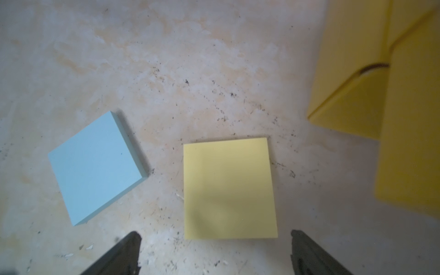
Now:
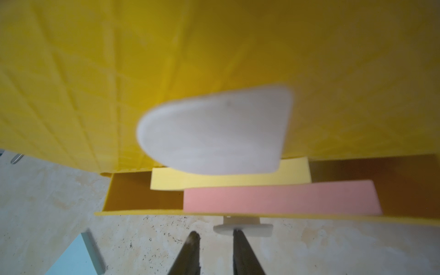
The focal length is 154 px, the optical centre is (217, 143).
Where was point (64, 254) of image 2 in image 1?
[80, 135]
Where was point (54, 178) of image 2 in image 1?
[56, 22]
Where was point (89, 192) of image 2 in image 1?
[120, 58]
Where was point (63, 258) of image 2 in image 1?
[79, 140]
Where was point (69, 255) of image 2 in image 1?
[88, 137]
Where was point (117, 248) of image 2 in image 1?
[171, 150]
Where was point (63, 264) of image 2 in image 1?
[79, 147]
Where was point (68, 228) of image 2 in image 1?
[84, 101]
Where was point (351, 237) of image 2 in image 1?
out of view
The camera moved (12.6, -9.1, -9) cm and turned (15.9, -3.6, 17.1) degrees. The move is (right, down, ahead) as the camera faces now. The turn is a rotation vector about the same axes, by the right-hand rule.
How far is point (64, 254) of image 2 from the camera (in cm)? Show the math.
In image 1: (80, 135)
Lens distortion: small, but non-square pixels can throw off triangulation
Estimated depth ≈ 24.9 cm
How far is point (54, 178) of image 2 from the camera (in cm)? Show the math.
In image 1: (56, 22)
Lens distortion: small, but non-square pixels can throw off triangulation
Estimated depth ≈ 33.2 cm
